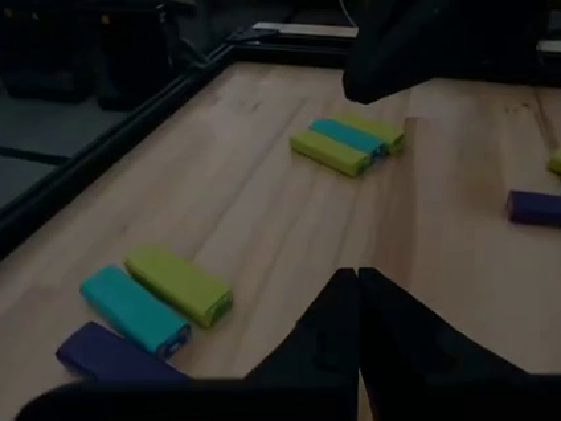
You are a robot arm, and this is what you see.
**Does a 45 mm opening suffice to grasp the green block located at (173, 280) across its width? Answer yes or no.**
yes

